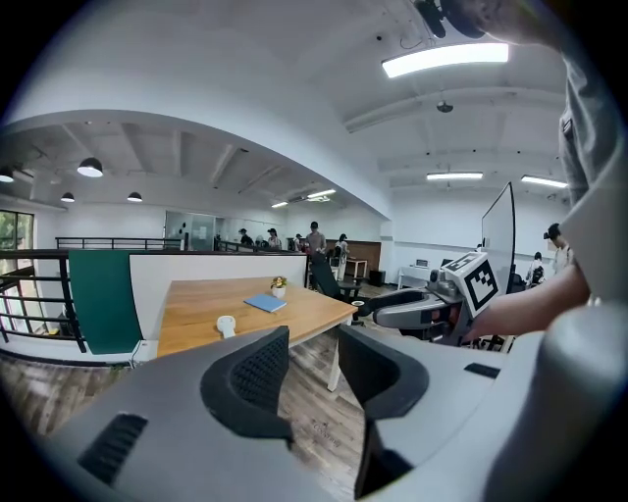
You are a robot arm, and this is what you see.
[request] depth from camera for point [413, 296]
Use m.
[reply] 0.224 m
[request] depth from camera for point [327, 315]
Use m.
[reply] 0.783 m
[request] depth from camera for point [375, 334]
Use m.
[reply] 0.079 m
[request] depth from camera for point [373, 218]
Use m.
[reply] 4.826 m
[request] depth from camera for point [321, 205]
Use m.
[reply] 6.185 m
